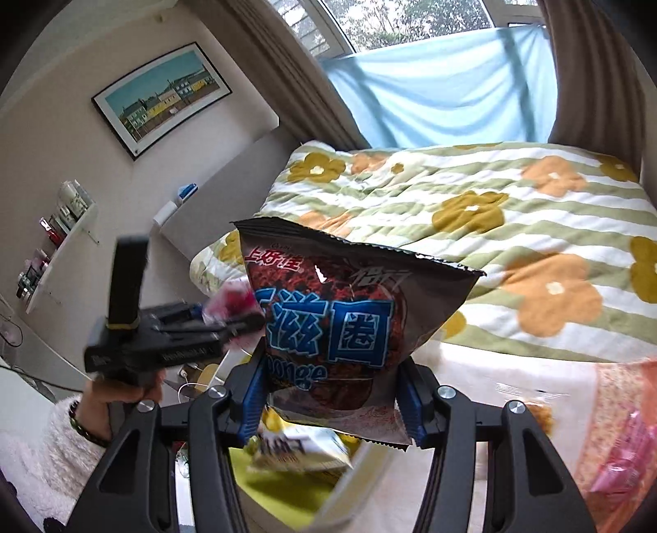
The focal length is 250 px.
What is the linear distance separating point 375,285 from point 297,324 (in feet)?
0.109

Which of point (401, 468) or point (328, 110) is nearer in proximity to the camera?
point (401, 468)

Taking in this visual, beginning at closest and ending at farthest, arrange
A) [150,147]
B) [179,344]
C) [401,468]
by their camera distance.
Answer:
[179,344] → [401,468] → [150,147]

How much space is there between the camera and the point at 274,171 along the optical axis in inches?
54.39

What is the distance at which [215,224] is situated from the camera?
3.833 ft

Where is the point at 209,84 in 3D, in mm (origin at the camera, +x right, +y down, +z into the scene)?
(-726, -1183, 1042)

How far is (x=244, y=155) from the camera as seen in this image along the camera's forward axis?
50.24 inches

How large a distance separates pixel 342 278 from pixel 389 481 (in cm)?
29.9

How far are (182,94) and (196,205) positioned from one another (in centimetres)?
70.9

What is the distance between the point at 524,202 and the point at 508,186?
0.112 metres

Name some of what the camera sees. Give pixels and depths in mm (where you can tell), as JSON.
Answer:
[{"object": "wall shelf", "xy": [63, 247]}, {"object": "fluffy white sleeve", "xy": [45, 455]}, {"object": "blue cloth", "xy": [444, 90], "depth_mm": 974}]

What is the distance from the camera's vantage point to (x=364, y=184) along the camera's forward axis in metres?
1.115

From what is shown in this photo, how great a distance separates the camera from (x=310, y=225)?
1041 millimetres

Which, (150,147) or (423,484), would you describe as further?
(150,147)

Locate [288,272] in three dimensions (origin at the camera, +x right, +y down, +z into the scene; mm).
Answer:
(-17, -3, 105)

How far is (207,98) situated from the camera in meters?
1.075

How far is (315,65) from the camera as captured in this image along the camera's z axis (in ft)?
3.454

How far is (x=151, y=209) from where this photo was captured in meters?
1.010
